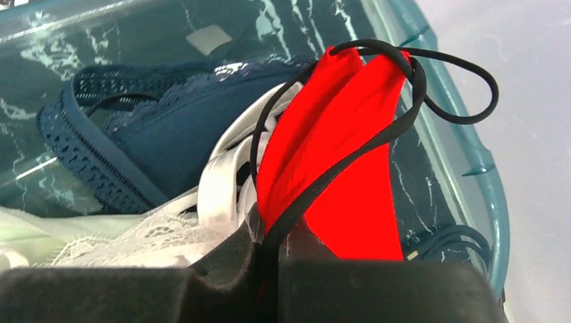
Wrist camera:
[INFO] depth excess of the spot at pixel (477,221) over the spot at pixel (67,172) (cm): 14.3
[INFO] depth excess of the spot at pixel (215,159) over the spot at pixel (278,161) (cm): 3.7
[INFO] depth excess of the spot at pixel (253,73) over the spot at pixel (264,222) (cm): 5.3
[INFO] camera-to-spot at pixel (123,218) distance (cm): 15.4
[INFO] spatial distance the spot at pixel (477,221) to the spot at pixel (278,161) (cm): 28.9
